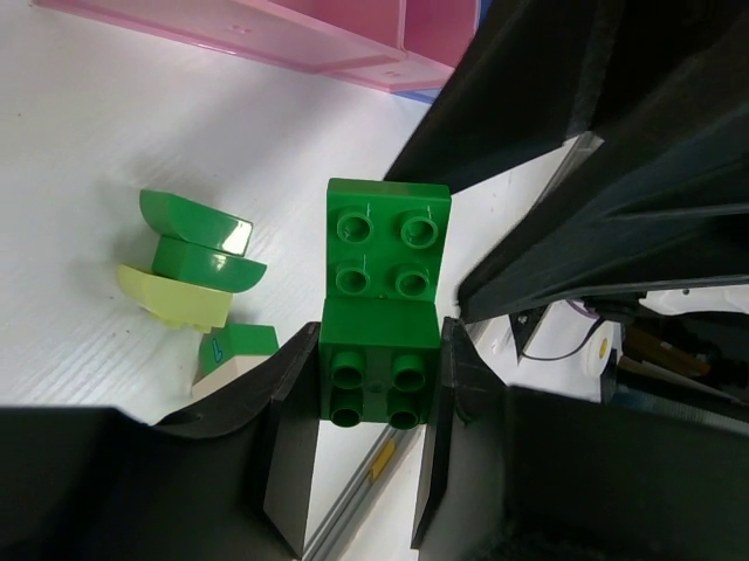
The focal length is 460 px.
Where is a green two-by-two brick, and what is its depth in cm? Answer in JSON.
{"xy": [204, 242], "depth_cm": 22.3}
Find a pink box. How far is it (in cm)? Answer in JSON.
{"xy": [391, 46], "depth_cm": 24.3}
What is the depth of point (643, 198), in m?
0.10
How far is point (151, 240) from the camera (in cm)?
23.3
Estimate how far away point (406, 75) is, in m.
0.28
